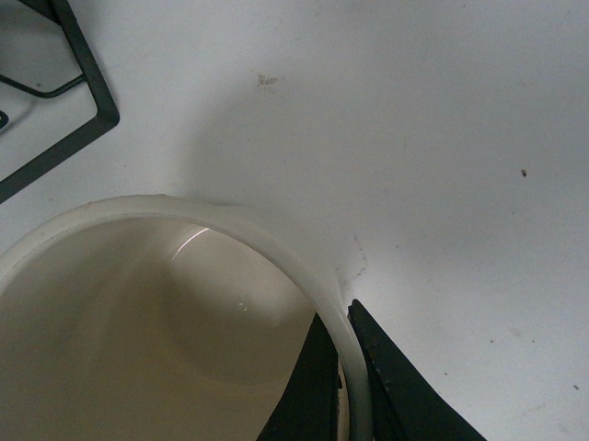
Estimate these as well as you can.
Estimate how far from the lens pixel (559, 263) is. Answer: Maybe 141 millimeters.
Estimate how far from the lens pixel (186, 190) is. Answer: Maybe 176 millimeters.
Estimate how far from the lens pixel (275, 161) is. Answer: Maybe 166 millimeters.
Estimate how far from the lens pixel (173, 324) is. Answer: Maybe 154 millimeters.
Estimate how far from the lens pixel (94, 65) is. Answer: Maybe 185 millimeters.
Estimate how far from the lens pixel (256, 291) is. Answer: Maybe 153 millimeters.
